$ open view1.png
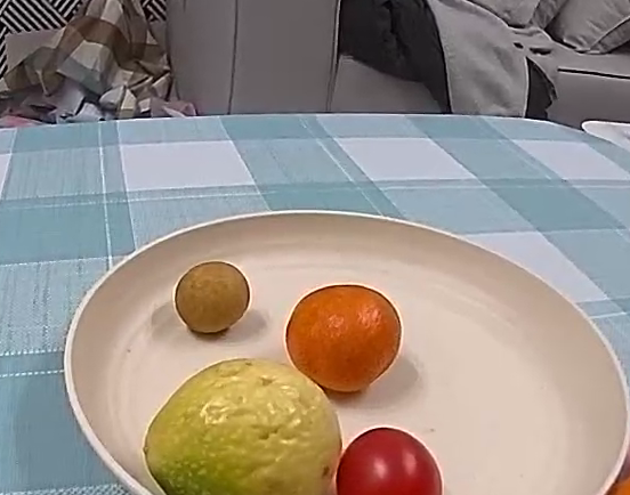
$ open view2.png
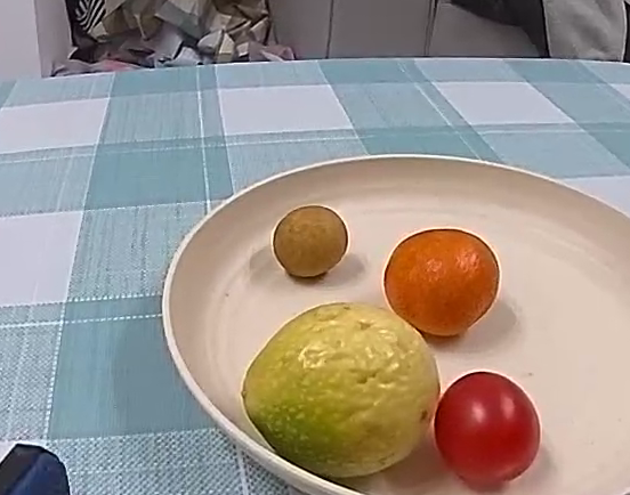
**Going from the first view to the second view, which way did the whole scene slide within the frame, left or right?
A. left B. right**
B

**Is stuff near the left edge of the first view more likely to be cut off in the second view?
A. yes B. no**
B

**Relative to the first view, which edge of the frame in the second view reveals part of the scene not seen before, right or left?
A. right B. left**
B

